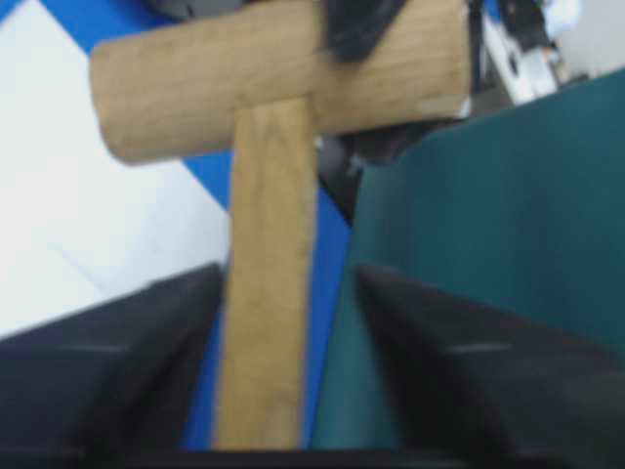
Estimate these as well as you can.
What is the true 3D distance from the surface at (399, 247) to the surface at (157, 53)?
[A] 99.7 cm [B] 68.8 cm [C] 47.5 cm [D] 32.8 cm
C
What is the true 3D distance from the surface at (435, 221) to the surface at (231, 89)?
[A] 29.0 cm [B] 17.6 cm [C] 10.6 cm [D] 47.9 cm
D
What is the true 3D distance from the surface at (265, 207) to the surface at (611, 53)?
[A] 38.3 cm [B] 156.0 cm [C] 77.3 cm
B
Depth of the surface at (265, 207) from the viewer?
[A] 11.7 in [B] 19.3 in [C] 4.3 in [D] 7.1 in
C
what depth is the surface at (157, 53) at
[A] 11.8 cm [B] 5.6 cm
A
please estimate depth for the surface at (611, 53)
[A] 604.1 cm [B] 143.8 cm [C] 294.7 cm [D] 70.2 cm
B
